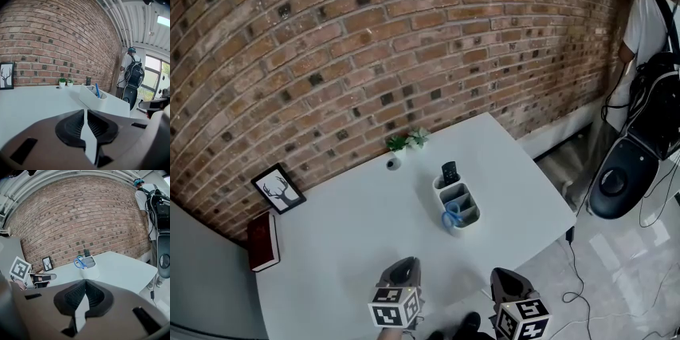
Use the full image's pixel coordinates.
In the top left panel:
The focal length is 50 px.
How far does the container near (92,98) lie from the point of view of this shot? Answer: 251 millimetres
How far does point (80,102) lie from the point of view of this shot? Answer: 303 millimetres
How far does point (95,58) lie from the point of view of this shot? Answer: 759 millimetres
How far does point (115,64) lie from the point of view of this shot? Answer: 1528 millimetres
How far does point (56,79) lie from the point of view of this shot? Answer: 475 millimetres
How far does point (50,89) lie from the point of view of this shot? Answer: 370 millimetres
